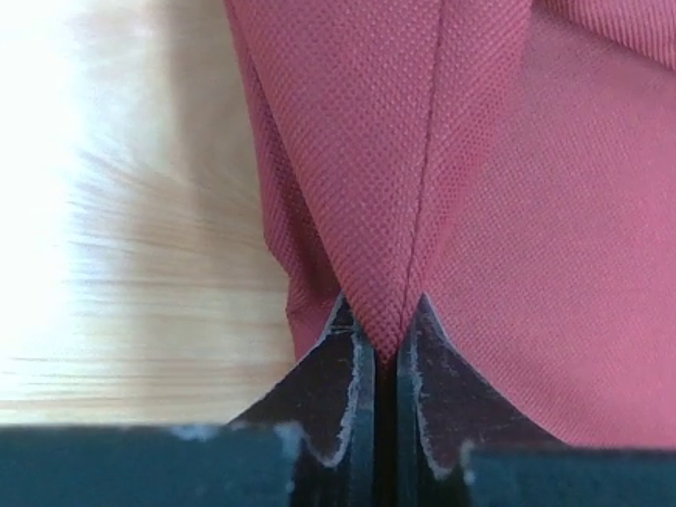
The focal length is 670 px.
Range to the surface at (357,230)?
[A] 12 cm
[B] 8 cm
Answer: [A] 12 cm
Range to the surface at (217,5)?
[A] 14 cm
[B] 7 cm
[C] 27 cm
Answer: [A] 14 cm
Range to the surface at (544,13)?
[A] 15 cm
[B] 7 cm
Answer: [A] 15 cm
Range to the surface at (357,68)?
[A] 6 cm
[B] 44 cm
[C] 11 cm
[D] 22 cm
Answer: [C] 11 cm
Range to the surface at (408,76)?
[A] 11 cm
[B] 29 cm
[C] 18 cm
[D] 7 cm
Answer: [A] 11 cm
